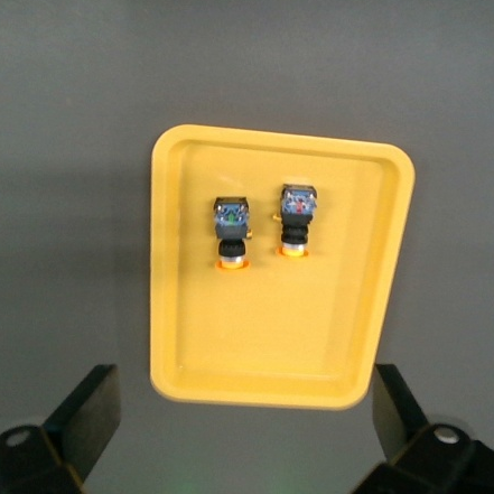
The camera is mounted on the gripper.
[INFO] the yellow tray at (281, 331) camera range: 53 cm
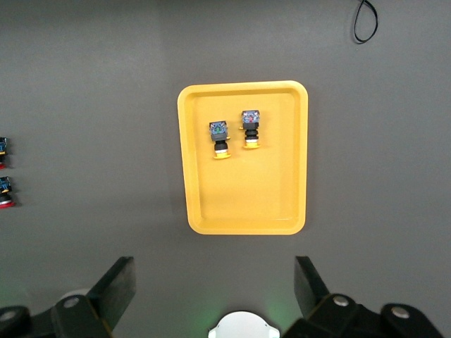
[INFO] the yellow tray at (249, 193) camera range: 63 cm
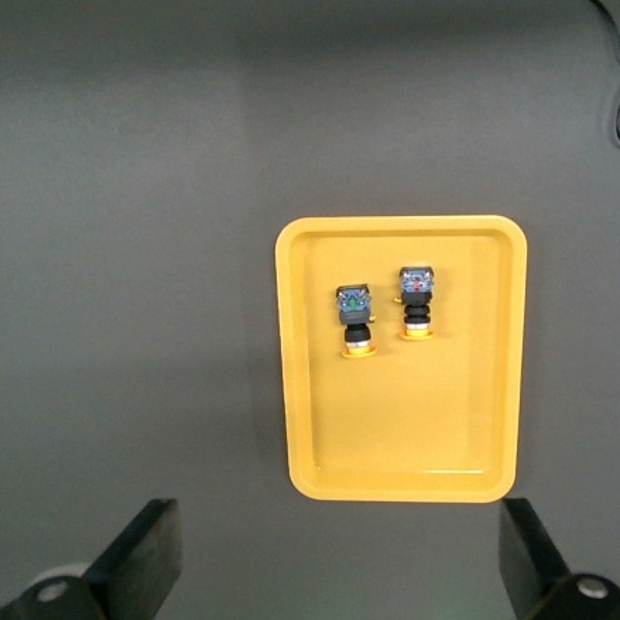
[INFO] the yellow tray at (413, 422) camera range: 65 cm
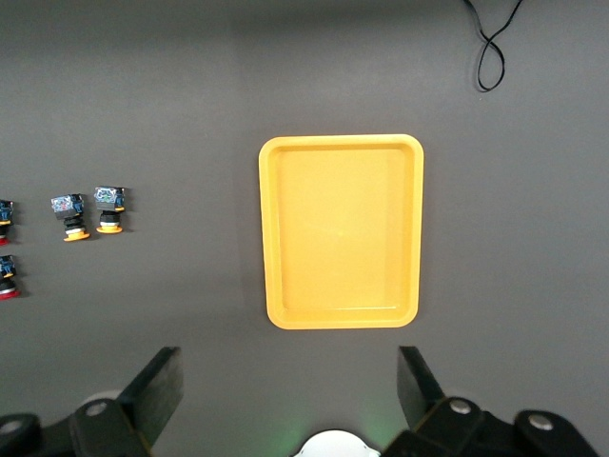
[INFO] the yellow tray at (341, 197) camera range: 63 cm
